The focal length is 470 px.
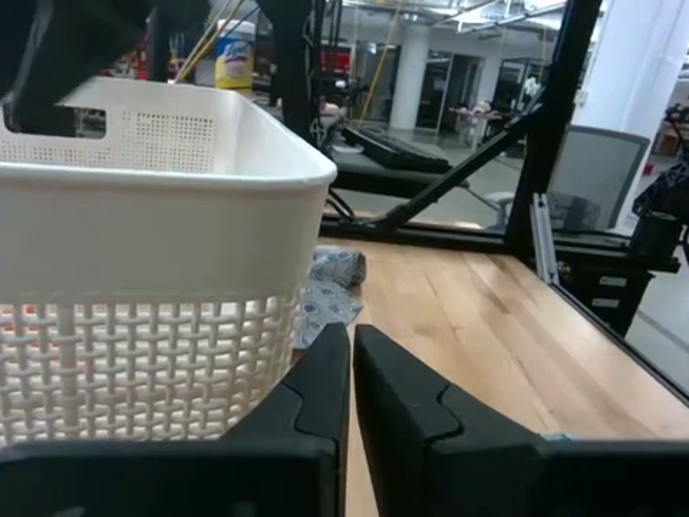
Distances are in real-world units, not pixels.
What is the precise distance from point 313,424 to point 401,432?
15 millimetres

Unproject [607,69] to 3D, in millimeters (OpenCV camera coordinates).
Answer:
(1813, -1304, 3345)

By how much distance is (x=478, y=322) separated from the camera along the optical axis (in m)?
0.580

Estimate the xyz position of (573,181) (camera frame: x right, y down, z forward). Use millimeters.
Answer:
(1113, -374, 2355)

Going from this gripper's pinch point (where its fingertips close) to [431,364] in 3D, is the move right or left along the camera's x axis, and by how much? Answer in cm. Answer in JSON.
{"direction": "right", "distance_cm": 8.4}

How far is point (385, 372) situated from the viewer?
0.080 meters

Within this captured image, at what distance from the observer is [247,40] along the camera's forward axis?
1.250 m

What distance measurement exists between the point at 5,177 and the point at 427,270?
0.665 meters

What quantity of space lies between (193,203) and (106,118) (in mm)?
353

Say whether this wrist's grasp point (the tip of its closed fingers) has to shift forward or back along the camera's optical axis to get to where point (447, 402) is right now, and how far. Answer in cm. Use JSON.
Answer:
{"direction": "back", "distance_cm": 4.1}

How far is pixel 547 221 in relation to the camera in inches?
29.85

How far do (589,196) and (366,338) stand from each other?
257.2cm

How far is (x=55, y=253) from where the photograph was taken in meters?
0.088

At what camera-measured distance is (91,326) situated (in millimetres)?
98

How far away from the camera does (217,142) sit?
1.334 feet

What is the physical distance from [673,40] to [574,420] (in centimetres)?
375.8

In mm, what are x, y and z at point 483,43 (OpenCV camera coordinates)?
(1287, -2010, 4461)

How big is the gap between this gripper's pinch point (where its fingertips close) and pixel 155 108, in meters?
0.355

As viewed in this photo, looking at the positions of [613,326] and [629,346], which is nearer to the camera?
[629,346]

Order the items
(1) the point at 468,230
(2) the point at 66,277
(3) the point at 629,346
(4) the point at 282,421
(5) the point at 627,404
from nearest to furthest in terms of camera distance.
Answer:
(4) the point at 282,421 < (2) the point at 66,277 < (5) the point at 627,404 < (3) the point at 629,346 < (1) the point at 468,230

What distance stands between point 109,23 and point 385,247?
0.588 m

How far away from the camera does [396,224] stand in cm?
82.3

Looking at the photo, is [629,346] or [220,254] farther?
[629,346]

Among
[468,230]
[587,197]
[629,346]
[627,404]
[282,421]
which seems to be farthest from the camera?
[587,197]

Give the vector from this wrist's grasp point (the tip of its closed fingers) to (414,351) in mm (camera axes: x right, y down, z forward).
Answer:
(70, 77, 383)

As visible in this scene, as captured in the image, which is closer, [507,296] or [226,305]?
[226,305]

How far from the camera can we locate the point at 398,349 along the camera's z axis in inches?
3.53
